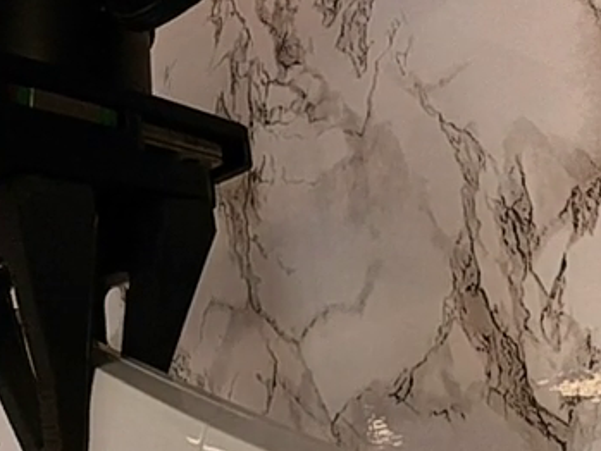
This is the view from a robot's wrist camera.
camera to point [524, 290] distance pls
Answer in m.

0.201 m

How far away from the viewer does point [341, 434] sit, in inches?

9.3 in

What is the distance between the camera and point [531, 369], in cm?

19.2 cm

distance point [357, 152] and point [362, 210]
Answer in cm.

2.9 cm

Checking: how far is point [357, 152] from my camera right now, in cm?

26.4 cm

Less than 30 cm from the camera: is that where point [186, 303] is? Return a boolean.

True

